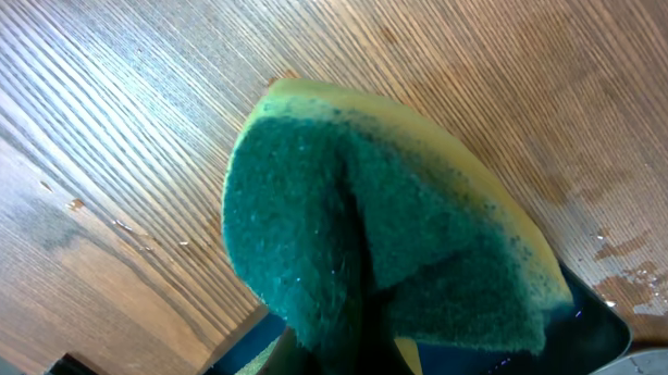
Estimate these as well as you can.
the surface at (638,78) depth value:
197 millimetres
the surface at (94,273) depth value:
278 millimetres
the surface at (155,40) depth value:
207 millimetres
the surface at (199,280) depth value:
273 millimetres
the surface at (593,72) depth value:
197 millimetres
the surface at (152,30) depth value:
205 millimetres
